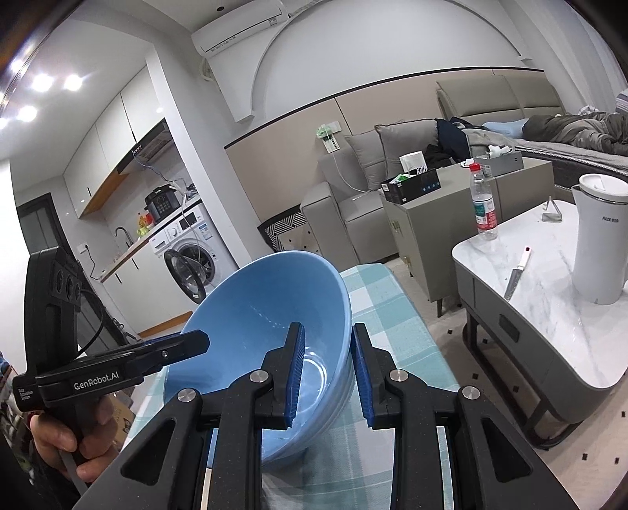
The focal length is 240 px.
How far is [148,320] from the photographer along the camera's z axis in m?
2.05

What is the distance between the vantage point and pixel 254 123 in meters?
1.74

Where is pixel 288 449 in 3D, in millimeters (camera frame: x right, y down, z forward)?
(-17, 80, 85)

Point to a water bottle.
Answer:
(485, 208)

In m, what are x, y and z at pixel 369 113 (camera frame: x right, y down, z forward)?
(0.372, -1.311, 1.665)

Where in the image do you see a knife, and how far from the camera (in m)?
[516, 275], 0.424 m

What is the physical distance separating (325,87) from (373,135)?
67.9 centimetres

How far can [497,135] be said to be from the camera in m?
1.03

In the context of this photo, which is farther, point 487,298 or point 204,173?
point 204,173

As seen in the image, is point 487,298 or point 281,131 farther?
point 281,131

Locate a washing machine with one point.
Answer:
[188,255]

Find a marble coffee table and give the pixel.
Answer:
(550,314)

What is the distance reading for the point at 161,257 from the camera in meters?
1.60

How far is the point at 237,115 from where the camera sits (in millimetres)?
1629

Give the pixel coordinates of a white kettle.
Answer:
(597, 243)

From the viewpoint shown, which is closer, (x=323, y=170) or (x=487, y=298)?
(x=487, y=298)

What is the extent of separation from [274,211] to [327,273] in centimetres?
204.0

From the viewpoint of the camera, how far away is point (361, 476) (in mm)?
188

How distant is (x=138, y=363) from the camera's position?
0.10 m

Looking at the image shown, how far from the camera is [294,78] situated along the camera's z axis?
5.094ft

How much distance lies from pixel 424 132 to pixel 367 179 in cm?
56.9

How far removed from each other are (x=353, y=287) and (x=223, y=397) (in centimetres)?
47.2
